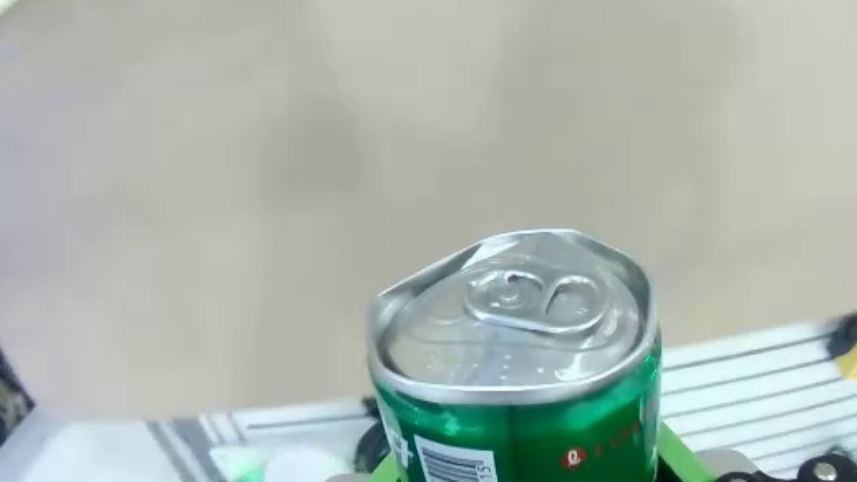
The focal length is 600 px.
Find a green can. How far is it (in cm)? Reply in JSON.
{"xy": [521, 438], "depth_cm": 8.4}
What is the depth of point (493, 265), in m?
0.106
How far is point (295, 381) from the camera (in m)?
0.399
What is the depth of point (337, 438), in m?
0.596
